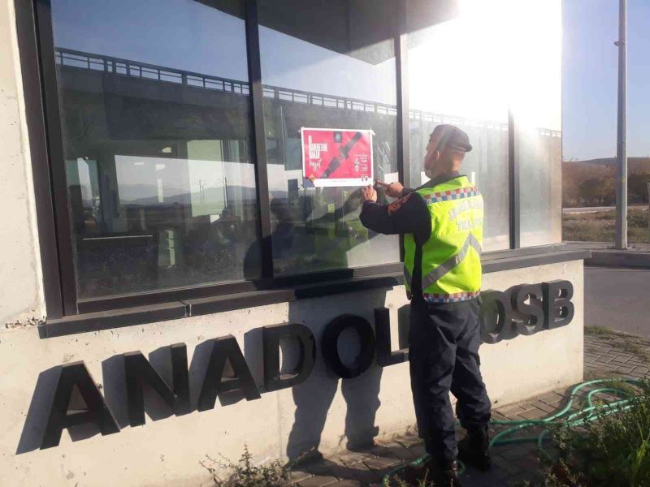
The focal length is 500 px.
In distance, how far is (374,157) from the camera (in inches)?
149

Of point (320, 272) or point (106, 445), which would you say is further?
point (320, 272)

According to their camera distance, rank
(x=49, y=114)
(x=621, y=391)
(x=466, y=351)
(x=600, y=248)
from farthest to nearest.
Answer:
(x=600, y=248) > (x=621, y=391) > (x=466, y=351) > (x=49, y=114)

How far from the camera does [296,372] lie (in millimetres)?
3193

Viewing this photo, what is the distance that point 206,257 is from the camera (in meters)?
3.14

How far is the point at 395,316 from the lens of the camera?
3.64m

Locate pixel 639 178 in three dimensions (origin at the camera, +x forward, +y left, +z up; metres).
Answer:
(38.88, -24.23, 4.98)

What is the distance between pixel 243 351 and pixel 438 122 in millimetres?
2442

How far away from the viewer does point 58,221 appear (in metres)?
2.58

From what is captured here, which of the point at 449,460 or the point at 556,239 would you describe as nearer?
the point at 449,460

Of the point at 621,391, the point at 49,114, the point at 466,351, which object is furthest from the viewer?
the point at 621,391

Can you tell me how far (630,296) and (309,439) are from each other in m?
7.95

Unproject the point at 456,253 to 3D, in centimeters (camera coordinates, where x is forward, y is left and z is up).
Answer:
(300, -78, -6)

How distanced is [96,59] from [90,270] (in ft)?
3.80

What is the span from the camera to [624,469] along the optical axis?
2.52m

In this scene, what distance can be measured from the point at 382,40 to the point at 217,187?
1.80 meters

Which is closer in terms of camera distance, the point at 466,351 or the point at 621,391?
the point at 466,351

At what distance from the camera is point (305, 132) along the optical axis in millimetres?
3484

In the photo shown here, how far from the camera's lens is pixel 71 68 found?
2.68 metres

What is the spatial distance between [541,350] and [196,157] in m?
3.32

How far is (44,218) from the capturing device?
8.32 feet

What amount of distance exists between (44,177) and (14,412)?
1161 millimetres

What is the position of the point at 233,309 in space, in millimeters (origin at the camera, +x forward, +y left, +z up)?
(2988, 542, -393)
